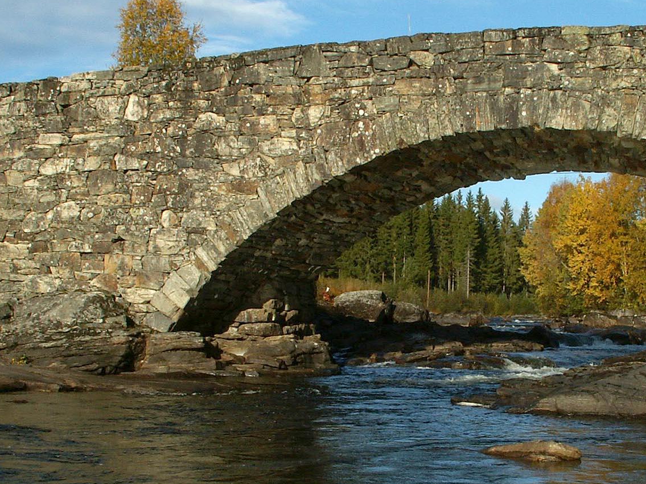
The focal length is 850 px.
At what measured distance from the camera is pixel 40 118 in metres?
12.1

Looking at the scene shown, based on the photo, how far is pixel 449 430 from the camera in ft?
22.8

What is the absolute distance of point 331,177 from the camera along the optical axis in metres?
10.5

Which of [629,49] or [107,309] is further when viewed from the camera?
[107,309]

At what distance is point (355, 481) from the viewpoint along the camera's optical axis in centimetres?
508

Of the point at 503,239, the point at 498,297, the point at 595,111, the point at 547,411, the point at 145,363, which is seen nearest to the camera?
the point at 547,411

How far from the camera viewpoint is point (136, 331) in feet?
37.2

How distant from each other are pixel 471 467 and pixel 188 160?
703 cm

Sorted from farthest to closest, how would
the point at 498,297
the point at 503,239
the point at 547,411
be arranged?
the point at 503,239 > the point at 498,297 > the point at 547,411

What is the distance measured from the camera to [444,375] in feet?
38.3

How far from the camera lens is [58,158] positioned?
12007mm

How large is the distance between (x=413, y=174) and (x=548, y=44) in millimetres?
2579

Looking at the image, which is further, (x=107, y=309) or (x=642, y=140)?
(x=107, y=309)

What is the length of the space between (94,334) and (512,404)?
5520mm

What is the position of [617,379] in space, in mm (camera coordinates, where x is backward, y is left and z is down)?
(-8076, -2857, 1341)

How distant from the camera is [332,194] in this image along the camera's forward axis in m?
11.0

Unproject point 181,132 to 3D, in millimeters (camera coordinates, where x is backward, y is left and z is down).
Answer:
(-11385, 1828, -1426)

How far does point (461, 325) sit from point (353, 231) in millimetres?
7545

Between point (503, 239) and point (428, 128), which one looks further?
point (503, 239)

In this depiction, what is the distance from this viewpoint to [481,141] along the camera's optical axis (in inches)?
396

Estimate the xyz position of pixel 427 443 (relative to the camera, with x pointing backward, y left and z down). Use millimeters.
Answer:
(-6357, -781, 1512)

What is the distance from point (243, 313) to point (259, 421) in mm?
4883

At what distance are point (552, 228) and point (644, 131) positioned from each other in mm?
36771
